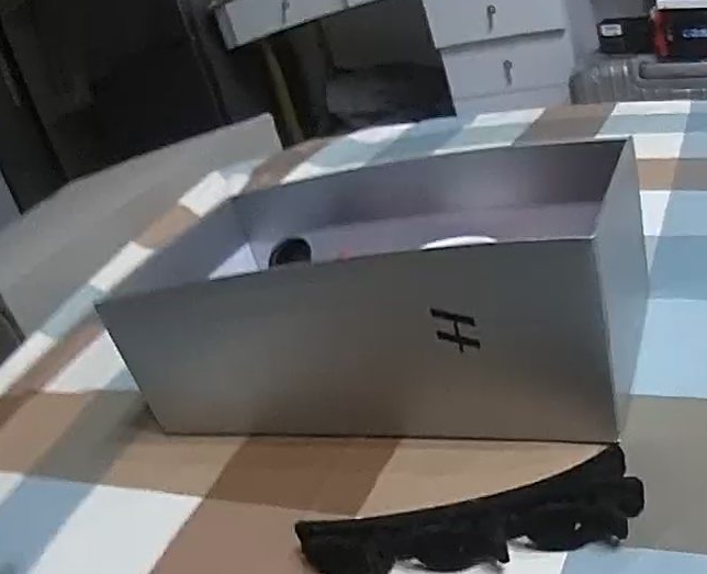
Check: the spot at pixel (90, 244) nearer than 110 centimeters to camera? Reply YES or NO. YES
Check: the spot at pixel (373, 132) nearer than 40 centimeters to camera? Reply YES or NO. NO
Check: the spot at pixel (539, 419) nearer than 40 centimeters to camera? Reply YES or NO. YES
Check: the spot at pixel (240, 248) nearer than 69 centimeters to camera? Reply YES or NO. YES
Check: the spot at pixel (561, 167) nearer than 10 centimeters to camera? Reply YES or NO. NO
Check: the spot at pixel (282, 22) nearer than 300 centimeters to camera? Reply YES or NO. YES
